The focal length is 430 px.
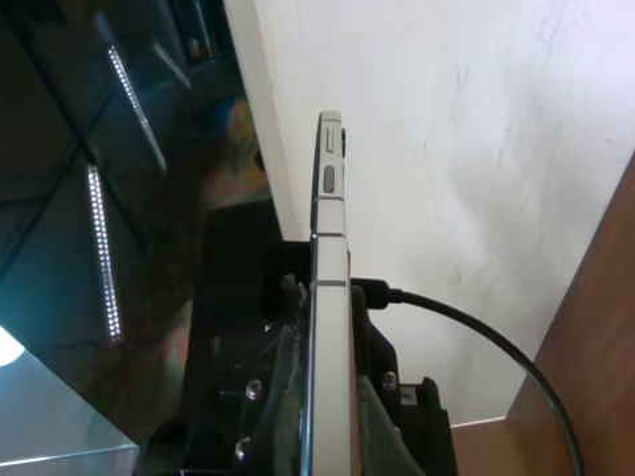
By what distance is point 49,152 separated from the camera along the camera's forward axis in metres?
0.728

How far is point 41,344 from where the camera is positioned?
3.774 ft

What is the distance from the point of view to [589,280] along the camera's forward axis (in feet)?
1.813

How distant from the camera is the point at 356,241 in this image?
51.3cm

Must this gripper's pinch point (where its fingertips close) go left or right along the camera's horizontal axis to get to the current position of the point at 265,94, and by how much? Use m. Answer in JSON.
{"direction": "left", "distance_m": 0.050}

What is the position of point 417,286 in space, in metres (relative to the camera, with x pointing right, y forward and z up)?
(0.137, 0.582, -0.066)

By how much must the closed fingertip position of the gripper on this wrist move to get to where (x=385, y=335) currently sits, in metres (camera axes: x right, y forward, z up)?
(0.102, 0.568, -0.116)

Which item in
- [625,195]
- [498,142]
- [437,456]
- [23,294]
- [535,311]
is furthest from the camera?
[23,294]

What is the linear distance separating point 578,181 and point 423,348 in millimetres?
359

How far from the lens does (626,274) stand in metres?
0.476

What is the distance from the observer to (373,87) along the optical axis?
1.234 feet

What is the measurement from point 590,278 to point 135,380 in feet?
4.081

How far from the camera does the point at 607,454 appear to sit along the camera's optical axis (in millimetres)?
557

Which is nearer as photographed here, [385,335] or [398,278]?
[398,278]

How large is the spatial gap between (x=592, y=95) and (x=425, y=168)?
0.551 feet

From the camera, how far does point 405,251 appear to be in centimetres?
53.0

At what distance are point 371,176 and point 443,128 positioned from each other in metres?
0.086

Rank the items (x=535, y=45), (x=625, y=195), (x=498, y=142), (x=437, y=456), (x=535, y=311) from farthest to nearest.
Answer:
(x=535, y=311), (x=625, y=195), (x=498, y=142), (x=535, y=45), (x=437, y=456)

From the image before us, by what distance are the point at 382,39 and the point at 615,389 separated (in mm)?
512

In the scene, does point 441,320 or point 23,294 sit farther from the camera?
point 23,294

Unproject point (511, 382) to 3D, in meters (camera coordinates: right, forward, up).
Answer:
(0.377, 0.813, -0.281)

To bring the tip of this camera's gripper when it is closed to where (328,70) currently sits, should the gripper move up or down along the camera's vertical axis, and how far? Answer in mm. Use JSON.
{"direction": "up", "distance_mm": 177}

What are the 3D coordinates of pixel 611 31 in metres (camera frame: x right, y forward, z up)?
(0.250, 0.349, 0.176)

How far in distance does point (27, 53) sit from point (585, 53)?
67.7cm

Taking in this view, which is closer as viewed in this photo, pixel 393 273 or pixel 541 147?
pixel 541 147

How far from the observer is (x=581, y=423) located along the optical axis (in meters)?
0.613

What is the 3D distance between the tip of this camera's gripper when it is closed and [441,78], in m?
0.345
